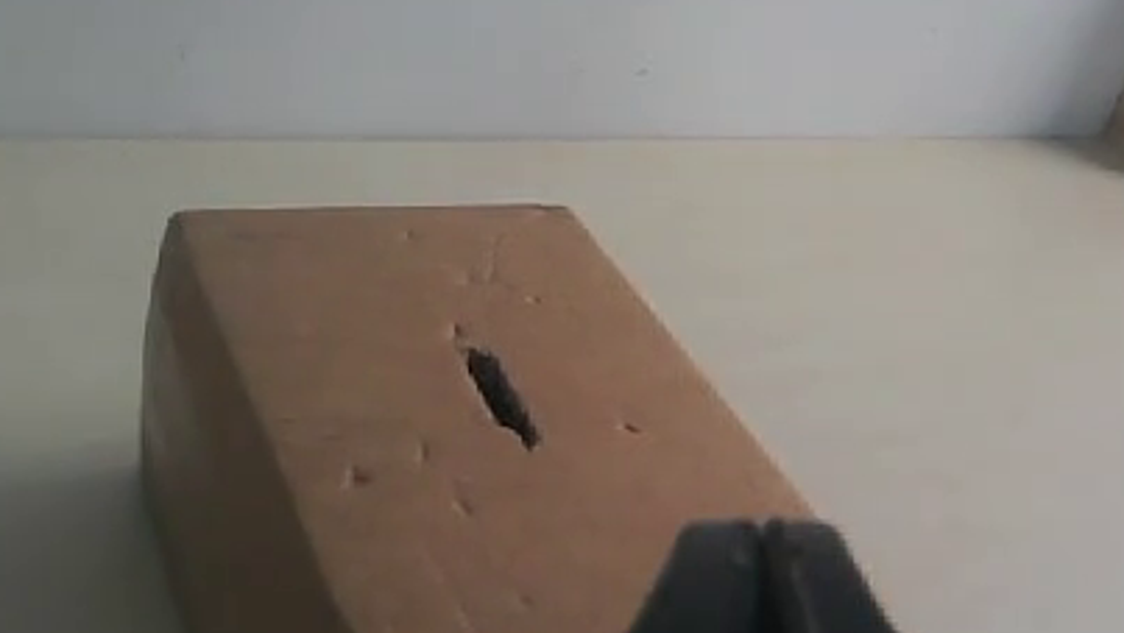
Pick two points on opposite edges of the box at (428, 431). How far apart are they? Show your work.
Actual size ~ 16.3 cm
Edge pixels: (187, 626), (620, 278)
Size in the image = sqrt((620 - 187)**2 + (626 - 278)**2) = 556 px
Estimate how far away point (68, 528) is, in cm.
43.4
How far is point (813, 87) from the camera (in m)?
0.86
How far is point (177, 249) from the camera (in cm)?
40.0
